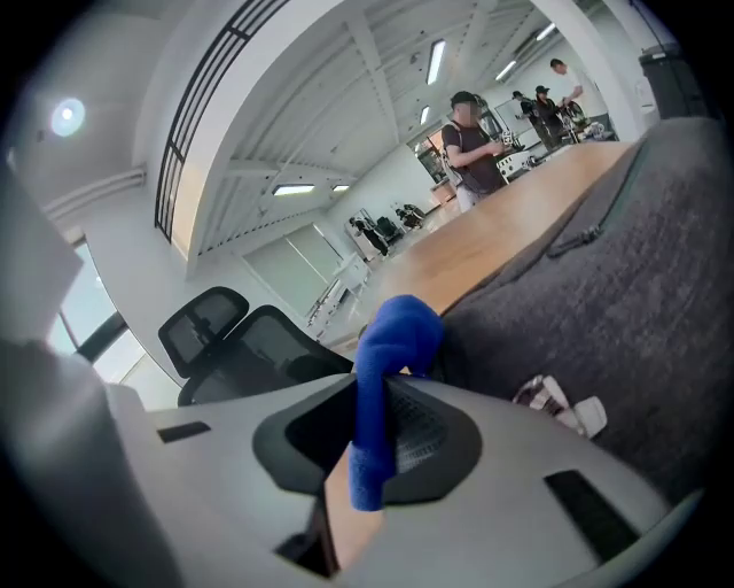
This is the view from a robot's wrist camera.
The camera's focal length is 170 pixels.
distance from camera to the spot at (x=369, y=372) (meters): 0.10
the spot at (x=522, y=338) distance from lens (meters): 0.08
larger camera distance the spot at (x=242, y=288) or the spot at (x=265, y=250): spot at (x=265, y=250)
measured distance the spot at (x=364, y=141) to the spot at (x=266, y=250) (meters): 3.45
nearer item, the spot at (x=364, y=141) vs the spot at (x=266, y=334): spot at (x=266, y=334)
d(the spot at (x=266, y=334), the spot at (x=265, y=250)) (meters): 3.92
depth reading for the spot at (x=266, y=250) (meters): 3.79
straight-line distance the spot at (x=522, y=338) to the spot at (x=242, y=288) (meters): 3.84
